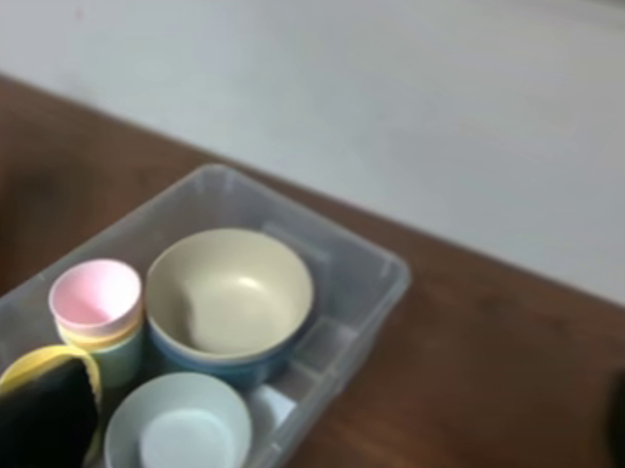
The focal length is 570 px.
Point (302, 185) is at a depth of 34.3 inches.
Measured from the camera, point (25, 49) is 37.8 inches away.
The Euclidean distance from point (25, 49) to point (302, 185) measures 21.0 inches.
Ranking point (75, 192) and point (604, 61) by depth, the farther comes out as point (75, 192).
